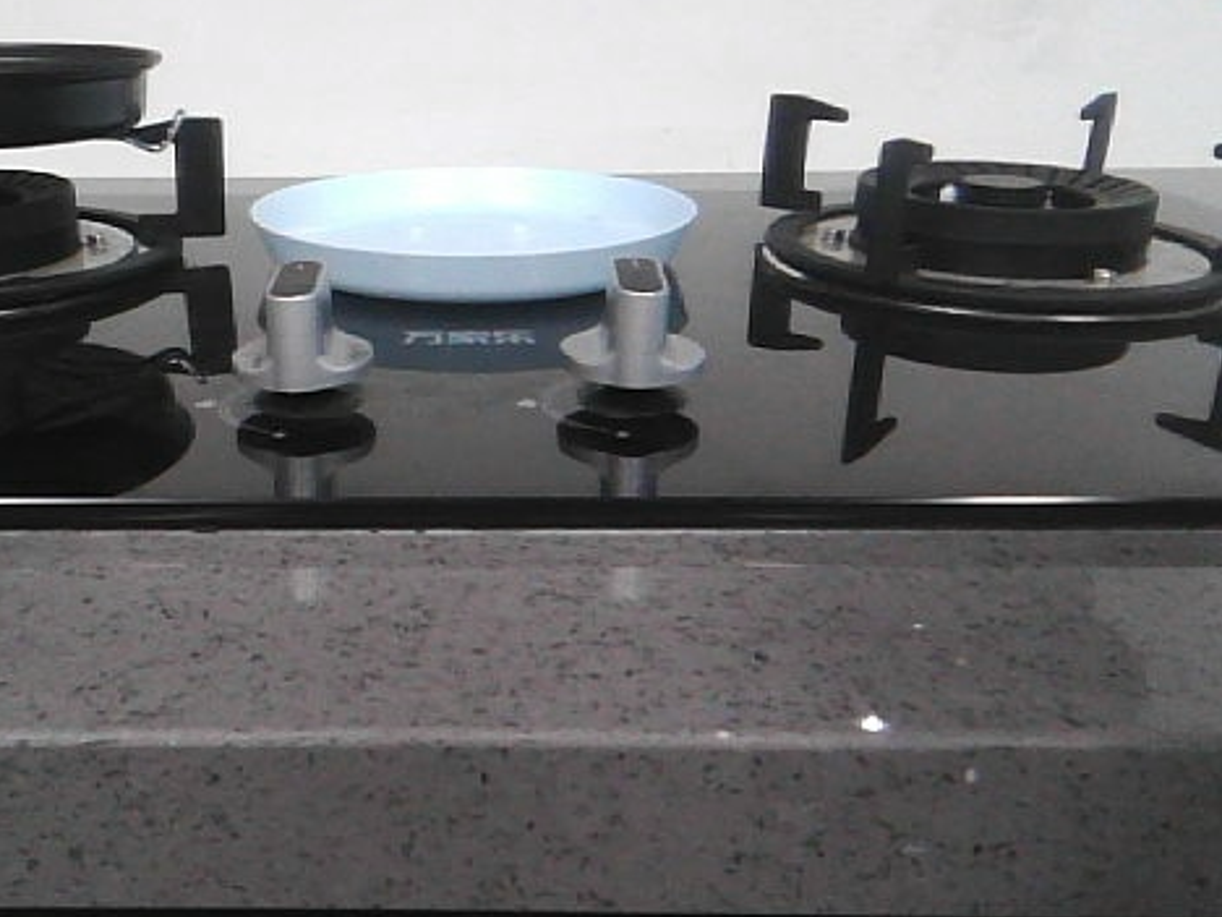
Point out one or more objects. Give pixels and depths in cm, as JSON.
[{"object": "black glass gas cooktop", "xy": [466, 416], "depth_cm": 84.8}]
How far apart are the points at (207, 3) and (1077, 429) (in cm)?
60.9
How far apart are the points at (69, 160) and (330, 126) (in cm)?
16.4
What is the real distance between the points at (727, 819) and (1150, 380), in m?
0.727
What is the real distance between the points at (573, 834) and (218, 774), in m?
0.067
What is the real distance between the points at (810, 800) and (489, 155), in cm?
60.8
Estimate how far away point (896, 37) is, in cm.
75.5
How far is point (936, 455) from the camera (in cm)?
85.0
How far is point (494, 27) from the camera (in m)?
0.755
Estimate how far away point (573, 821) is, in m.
0.240
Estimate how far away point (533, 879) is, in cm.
24.5
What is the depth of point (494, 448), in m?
0.856
